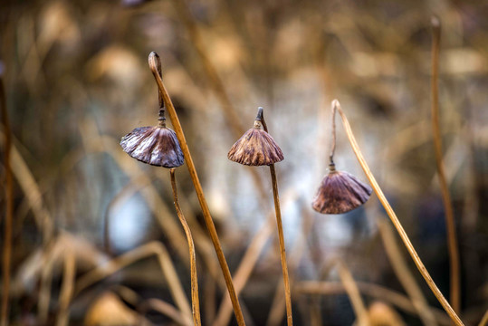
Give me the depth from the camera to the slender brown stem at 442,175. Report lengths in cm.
~106.1 centimetres.
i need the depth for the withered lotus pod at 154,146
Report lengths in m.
~0.781 metres.
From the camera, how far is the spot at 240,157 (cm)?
~78.6 centimetres.
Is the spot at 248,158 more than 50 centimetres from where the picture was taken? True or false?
True.
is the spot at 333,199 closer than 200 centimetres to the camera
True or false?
True.
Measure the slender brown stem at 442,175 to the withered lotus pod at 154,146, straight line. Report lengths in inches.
~20.0 inches.
